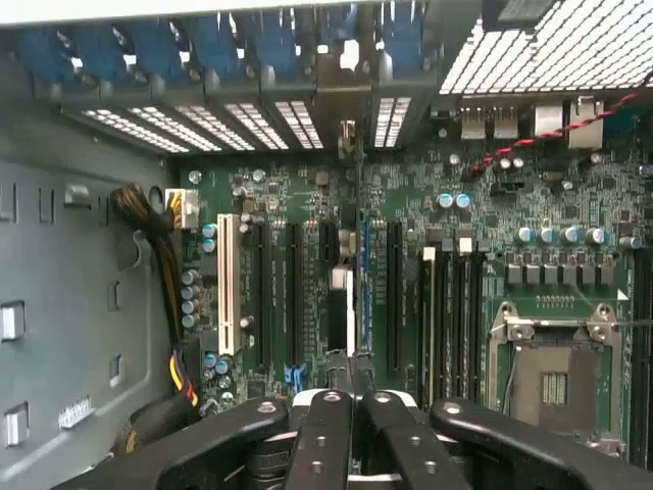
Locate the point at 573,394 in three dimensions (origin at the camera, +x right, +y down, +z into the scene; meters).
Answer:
(0.148, 0.086, 0.237)

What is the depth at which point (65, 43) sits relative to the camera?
13.5 centimetres

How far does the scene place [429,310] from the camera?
9.54 inches

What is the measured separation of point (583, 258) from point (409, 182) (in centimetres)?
11.1

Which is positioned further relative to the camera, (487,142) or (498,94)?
(487,142)

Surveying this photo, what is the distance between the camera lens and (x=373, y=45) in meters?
0.136

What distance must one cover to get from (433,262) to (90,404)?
188mm

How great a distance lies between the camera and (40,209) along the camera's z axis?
0.156m

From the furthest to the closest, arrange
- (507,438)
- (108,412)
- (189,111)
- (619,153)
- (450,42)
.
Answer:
1. (619,153)
2. (108,412)
3. (189,111)
4. (450,42)
5. (507,438)

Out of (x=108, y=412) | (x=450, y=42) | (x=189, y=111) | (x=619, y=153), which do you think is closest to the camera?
(x=450, y=42)

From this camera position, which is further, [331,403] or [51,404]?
[51,404]

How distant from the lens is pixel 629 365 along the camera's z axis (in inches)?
9.23

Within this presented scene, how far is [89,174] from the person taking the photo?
0.601 feet

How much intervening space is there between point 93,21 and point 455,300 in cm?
21.5

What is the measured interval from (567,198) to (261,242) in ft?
0.607

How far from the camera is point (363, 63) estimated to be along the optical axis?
0.453 ft

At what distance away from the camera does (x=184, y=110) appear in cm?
16.3

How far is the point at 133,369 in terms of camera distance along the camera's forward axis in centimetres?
21.9

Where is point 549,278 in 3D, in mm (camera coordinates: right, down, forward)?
(130, 16, 232)

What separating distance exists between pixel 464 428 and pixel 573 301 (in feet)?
0.599

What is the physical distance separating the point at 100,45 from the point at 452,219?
0.194 metres

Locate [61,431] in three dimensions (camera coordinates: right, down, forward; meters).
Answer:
(-0.110, 0.076, 0.166)

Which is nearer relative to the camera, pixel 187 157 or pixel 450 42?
pixel 450 42
